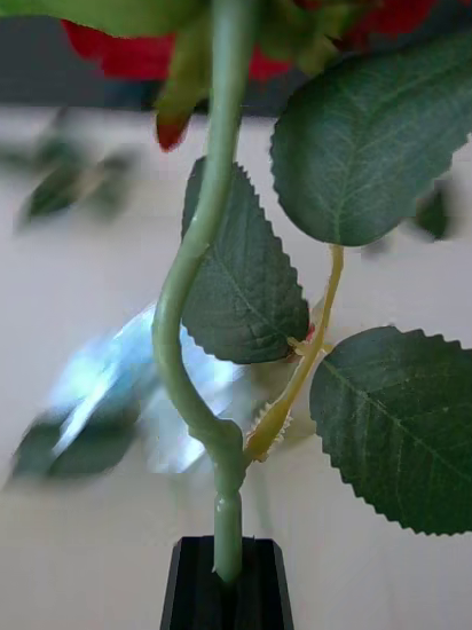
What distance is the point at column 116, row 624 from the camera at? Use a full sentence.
From the viewpoint of this photo, the point at column 116, row 624 is 355 millimetres away.
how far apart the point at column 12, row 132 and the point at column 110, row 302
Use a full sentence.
Measured point to point, the point at column 12, row 132 and the point at column 110, row 302 are 174 millimetres apart.
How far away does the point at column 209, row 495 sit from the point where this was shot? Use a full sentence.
The camera sees the point at column 209, row 495 at a depth of 400 millimetres.
